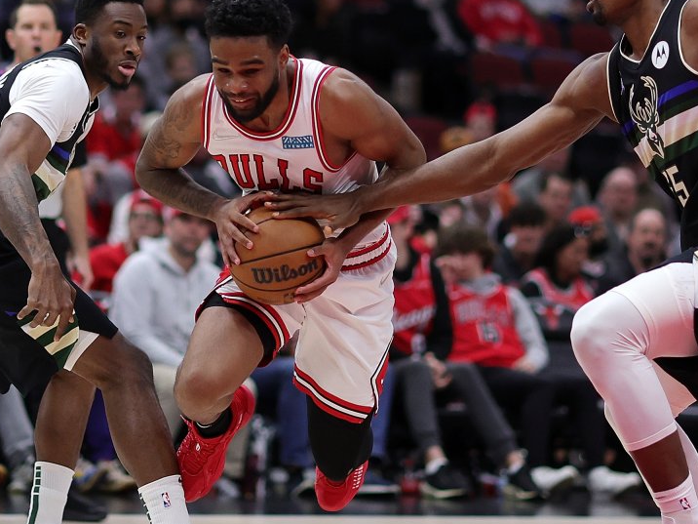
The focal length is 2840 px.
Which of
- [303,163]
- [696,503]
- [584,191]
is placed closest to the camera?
[696,503]

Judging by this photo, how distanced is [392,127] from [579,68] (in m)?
0.75

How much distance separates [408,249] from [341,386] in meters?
8.21

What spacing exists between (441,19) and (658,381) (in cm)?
2197

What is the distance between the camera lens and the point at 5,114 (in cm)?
874

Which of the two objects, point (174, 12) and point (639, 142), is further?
point (174, 12)

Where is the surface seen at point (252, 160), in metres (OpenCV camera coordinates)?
(-0.30, -0.32, 8.92)

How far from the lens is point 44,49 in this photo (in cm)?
1265

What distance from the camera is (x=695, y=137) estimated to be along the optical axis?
7.62 metres

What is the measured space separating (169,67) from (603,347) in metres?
15.4

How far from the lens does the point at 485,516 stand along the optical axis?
14492 millimetres

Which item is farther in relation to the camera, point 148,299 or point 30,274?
point 148,299

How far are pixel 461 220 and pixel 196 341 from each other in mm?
10407

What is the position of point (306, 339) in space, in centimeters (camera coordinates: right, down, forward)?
(-14, 26, 955)

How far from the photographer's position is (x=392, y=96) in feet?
91.7

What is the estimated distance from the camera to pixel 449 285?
17918mm

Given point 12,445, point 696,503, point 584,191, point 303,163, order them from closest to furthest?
point 696,503, point 303,163, point 12,445, point 584,191

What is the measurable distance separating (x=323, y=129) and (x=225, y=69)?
499 mm

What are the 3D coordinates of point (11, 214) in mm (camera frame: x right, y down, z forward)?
(-915, -130, 7690)

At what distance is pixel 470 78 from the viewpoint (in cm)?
2798

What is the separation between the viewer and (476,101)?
2715 cm

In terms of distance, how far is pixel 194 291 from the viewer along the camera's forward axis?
16.8 m

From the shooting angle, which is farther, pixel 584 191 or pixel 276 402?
pixel 584 191
